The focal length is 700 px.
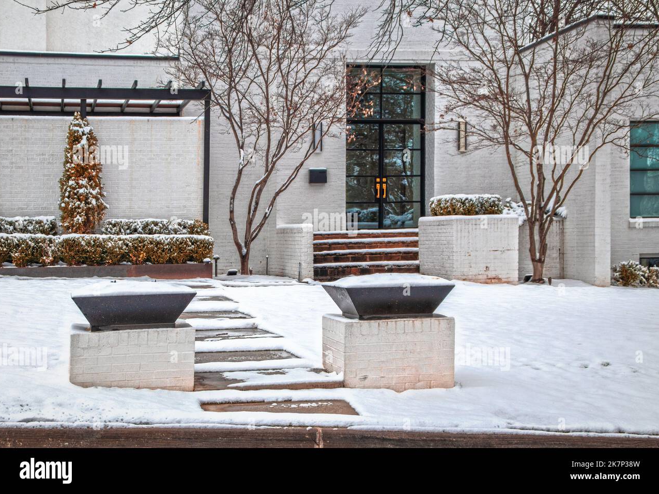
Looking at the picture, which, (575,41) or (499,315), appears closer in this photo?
(499,315)

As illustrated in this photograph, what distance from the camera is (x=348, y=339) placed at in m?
5.11

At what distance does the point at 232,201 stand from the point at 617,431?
33.7 ft

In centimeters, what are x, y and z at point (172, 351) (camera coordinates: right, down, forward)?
(-109, 72, 487)

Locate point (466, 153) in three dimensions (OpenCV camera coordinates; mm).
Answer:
(2912, -1987, 14835)

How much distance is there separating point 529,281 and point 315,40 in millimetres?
6320

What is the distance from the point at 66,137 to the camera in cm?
1304

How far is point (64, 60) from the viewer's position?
48.2 ft

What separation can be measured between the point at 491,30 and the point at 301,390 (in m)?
11.5

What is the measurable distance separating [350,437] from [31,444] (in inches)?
68.8

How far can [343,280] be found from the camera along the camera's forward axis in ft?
17.5

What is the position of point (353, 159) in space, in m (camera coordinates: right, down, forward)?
(0.52, -1.92, 15.47)

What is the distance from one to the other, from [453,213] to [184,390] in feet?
28.5

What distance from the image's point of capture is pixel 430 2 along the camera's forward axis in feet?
20.2

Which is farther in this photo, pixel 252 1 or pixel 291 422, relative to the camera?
pixel 252 1

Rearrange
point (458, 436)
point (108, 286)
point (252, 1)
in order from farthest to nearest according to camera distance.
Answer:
point (252, 1)
point (108, 286)
point (458, 436)

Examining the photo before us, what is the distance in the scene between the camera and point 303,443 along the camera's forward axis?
396 centimetres

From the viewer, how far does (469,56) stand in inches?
557

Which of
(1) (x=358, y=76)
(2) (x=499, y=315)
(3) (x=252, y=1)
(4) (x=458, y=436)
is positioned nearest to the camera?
(4) (x=458, y=436)

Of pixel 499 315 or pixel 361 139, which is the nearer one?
pixel 499 315

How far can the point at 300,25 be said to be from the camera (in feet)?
42.8

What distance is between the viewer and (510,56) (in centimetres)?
1421
